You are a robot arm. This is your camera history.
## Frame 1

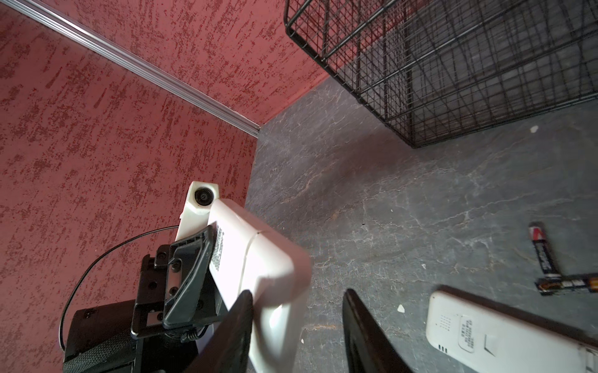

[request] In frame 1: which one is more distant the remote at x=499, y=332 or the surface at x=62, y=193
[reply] The surface at x=62, y=193
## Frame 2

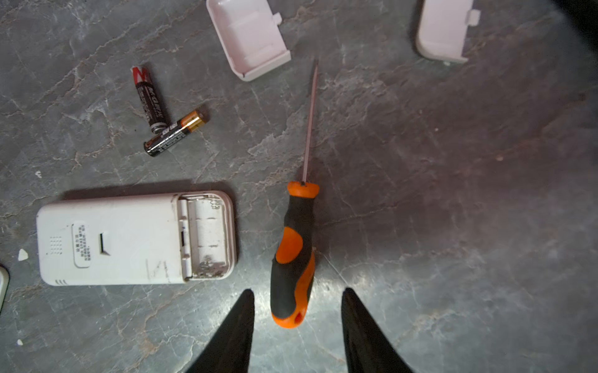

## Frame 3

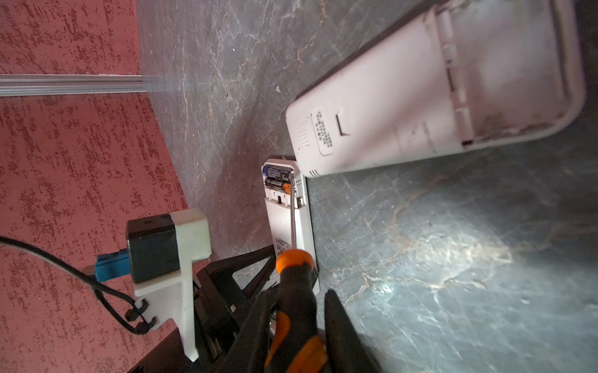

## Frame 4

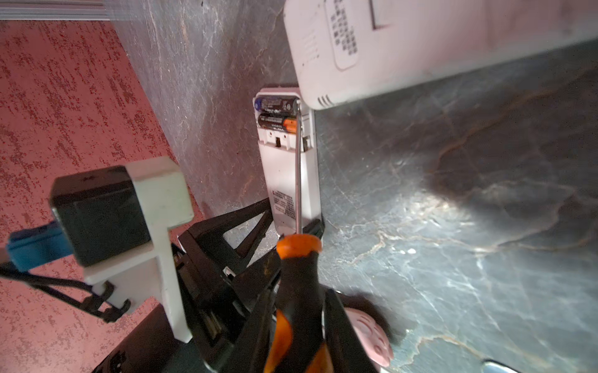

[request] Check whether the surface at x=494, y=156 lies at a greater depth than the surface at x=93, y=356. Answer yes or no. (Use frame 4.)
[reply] No
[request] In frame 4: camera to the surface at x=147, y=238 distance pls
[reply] Approximately 0.096 m
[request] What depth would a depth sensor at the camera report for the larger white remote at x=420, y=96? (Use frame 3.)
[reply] Approximately 0.087 m
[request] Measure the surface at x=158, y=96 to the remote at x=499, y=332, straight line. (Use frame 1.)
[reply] Approximately 0.855 m
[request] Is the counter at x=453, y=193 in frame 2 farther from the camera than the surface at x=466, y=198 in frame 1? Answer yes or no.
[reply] No
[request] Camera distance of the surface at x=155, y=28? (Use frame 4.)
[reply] Approximately 0.299 m
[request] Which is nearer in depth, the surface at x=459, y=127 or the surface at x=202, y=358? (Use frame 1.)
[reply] The surface at x=202, y=358
